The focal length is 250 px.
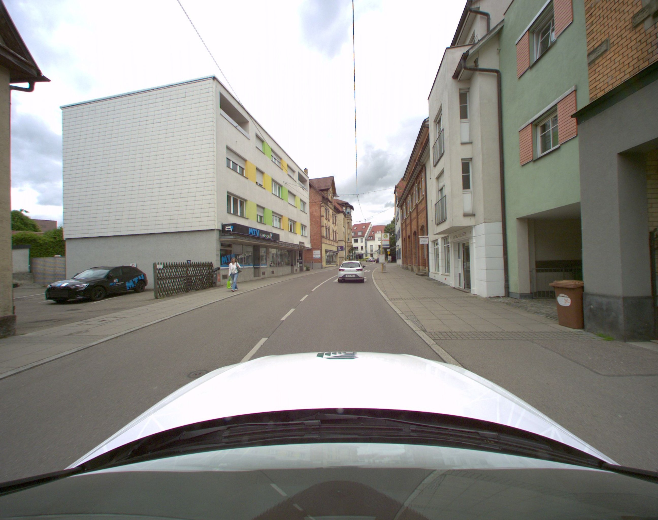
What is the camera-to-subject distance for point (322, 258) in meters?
39.9

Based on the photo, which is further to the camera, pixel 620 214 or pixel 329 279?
pixel 329 279

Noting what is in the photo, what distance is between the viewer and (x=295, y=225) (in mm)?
28476

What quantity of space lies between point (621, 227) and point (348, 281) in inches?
516

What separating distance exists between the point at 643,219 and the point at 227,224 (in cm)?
1636

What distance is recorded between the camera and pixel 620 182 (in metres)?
4.19

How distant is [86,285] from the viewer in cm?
1137

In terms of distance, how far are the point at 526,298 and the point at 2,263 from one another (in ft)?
44.3

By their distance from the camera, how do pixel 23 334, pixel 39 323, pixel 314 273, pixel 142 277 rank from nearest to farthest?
pixel 23 334
pixel 39 323
pixel 142 277
pixel 314 273

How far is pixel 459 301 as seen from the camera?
8.23 meters

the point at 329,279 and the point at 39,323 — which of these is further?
the point at 329,279

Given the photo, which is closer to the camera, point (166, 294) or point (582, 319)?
point (582, 319)

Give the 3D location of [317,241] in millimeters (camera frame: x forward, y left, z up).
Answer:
(40161, 2595, 2770)

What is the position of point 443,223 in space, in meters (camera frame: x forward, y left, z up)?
(10.70, -4.79, 1.51)

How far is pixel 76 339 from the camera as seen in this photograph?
5161 millimetres

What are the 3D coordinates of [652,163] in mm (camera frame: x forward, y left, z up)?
(4467, -5788, 1707)

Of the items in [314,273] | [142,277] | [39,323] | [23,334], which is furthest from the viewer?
[314,273]

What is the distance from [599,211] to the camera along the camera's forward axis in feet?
14.6

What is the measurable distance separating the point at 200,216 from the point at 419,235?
16230 millimetres

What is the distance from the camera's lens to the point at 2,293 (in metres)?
5.09

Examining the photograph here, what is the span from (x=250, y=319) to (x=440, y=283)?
35.2ft

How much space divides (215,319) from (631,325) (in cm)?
863

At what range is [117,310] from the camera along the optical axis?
27.3 ft
